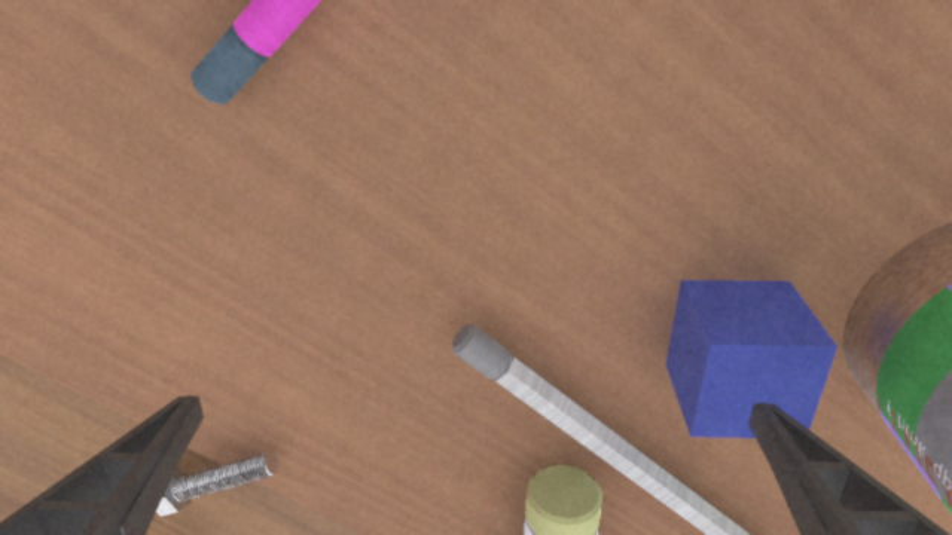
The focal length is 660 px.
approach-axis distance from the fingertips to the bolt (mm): 27
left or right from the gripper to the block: right
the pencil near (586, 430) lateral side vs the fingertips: right
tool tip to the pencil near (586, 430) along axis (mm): 24
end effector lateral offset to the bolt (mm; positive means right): -64
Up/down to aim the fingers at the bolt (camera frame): down
